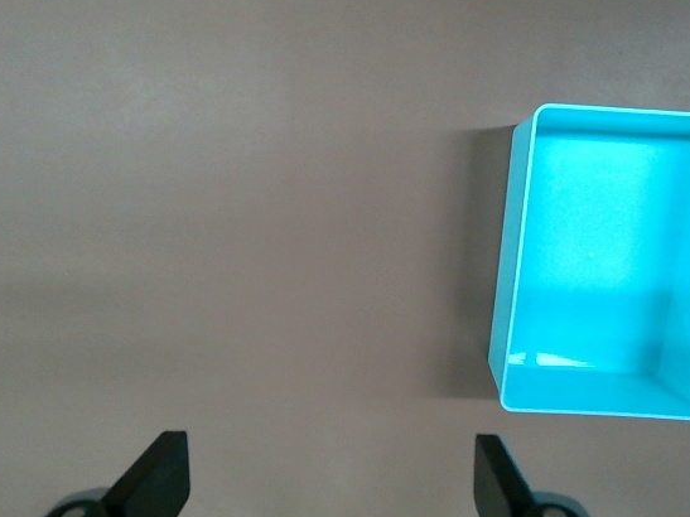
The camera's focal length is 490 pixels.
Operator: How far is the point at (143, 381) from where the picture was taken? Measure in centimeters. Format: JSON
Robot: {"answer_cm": 64}
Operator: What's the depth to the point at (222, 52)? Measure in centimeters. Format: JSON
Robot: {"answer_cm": 56}
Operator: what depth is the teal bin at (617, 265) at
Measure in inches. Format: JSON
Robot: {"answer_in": 23}
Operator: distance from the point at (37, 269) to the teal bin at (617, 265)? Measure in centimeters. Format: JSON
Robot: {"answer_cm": 72}
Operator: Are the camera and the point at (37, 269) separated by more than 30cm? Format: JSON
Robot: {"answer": true}
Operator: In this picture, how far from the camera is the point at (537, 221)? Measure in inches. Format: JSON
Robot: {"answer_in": 23}
